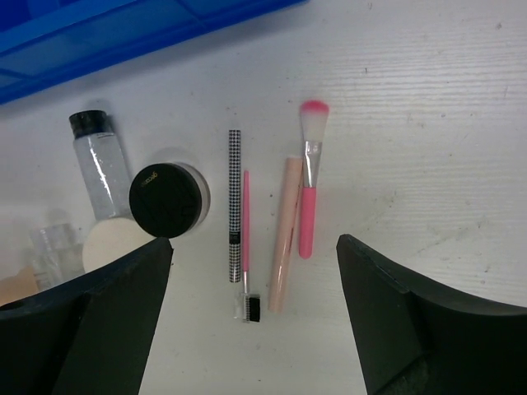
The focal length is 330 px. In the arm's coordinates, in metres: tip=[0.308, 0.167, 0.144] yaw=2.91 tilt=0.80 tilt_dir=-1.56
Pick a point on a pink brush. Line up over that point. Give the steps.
Pink brush: pixel (309, 189)
Going straight down, the gripper lands at: (294, 209)
Gap right in the image ~ 0.012 m
Gap up in the image ~ 0.016 m
Image right, in the arm's axes = (cos(yaw), sin(yaw)) = (cos(2.91), sin(2.91)) = (-0.973, 0.230)
Image up, in the arm's axes = (-sin(yaw), cos(yaw)) = (-0.230, -0.973)
Move = gap right * image right + gap up * image up = 0.012 * (-0.973, 0.230) + 0.016 * (-0.230, -0.973) = (-0.015, -0.013) m
New position = tip + move = (0.308, 0.167) + (-0.015, -0.013) = (0.293, 0.154) m
Length of the move = sqrt((-0.015)**2 + (-0.013)**2) = 0.01985 m
Lined up already (within 0.02 m)? 0.01985 < 0.02, so yes
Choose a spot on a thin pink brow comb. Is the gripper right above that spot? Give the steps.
Thin pink brow comb: pixel (244, 214)
Going straight down, the gripper lands at: (294, 209)
Gap right in the image ~ -0.042 m
Gap up in the image ~ -0.005 m
Image right, in the arm's axes = (cos(yaw), sin(yaw)) = (cos(2.91), sin(2.91)) = (-0.973, 0.230)
Image up, in the arm's axes = (-sin(yaw), cos(yaw)) = (-0.230, -0.973)
Move = gap right * image right + gap up * image up = -0.042 * (-0.973, 0.230) + (-0.005) * (-0.230, -0.973) = (0.042, -0.005) m
New position = tip + move = (0.308, 0.167) + (0.042, -0.005) = (0.350, 0.162) m
Length of the move = sqrt(0.042**2 + (-0.005)**2) = 0.042 m
Lined up (within 0.02 m)? 0.042 >= 0.02, so no
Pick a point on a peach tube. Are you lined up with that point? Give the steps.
Peach tube: pixel (285, 234)
Going straight down, the gripper lands at: (294, 209)
Gap right in the image ~ -0.008 m
Gap up in the image ~ -0.020 m
Image right, in the arm's axes = (cos(yaw), sin(yaw)) = (cos(2.91), sin(2.91)) = (-0.973, 0.230)
Image up, in the arm's axes = (-sin(yaw), cos(yaw)) = (-0.230, -0.973)
Move = gap right * image right + gap up * image up = -0.008 * (-0.973, 0.230) + (-0.020) * (-0.230, -0.973) = (0.012, 0.018) m
New position = tip + move = (0.308, 0.167) + (0.012, 0.018) = (0.320, 0.185) m
Length of the move = sqrt(0.012**2 + 0.018**2) = 0.022 m
Lined up (within 0.02 m)? 0.022 >= 0.02, so no
